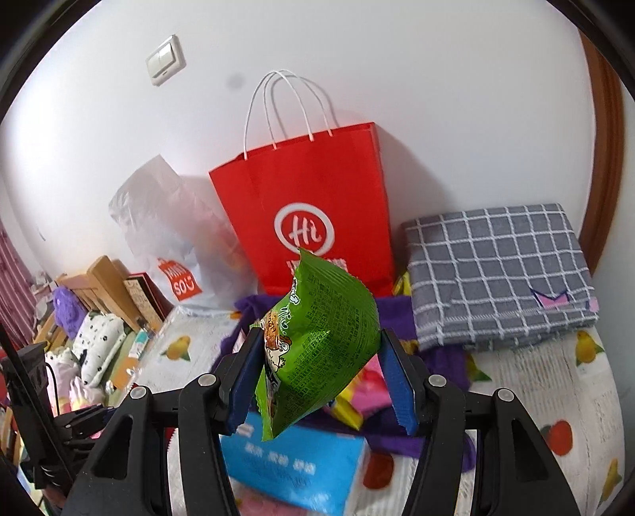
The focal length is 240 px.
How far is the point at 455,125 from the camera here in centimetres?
28.5

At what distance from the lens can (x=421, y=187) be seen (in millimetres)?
368

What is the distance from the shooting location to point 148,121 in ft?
1.146

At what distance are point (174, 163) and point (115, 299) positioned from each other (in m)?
0.652

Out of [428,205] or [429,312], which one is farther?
[428,205]

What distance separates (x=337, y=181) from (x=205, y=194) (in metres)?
0.313

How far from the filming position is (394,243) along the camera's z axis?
434 mm

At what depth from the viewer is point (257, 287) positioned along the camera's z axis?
461 millimetres

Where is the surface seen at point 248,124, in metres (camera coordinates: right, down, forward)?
(-0.124, -0.245, 0.344)

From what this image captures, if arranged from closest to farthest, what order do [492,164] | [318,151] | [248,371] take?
[248,371] → [318,151] → [492,164]

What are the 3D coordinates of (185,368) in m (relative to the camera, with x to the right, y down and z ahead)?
(-0.253, 0.181, 0.374)

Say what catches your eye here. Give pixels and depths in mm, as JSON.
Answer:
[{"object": "blue tissue pack", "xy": [294, 468], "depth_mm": 175}, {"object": "green snack bag", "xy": [322, 353], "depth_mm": 90}, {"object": "red paper bag", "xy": [306, 191], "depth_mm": 294}]

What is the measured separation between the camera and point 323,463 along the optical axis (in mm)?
176

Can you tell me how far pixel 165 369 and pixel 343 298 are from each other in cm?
45.6

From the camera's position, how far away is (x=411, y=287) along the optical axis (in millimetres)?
338

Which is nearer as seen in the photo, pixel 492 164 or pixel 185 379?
pixel 492 164

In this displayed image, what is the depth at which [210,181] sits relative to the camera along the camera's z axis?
42.8cm

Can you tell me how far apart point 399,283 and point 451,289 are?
8.7 centimetres
